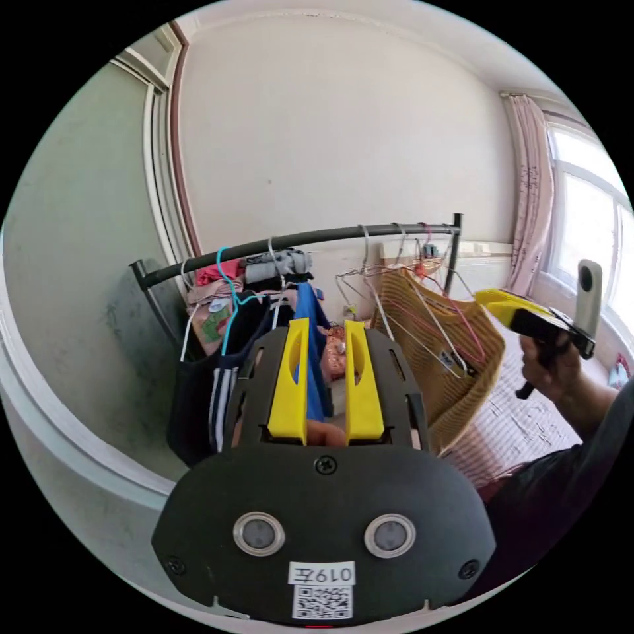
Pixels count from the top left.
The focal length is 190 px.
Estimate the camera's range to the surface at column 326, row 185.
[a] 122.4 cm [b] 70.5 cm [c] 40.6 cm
a
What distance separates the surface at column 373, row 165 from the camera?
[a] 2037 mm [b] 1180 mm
b
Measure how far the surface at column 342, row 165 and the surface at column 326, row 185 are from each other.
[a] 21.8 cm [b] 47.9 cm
a
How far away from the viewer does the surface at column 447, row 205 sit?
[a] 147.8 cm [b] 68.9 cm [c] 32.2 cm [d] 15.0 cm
a
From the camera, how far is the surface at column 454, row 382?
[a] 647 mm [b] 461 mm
a
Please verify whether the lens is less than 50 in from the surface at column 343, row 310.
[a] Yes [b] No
b
